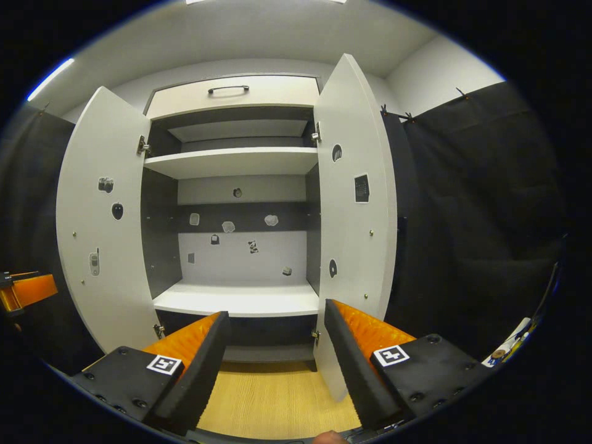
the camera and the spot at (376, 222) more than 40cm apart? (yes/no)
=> No.
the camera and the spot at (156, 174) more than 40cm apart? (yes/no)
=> Yes.
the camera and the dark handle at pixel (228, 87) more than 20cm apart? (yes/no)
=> Yes.
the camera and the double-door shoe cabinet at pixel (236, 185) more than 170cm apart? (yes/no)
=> No.
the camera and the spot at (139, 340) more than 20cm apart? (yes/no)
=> Yes.
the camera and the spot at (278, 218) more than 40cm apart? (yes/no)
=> Yes.
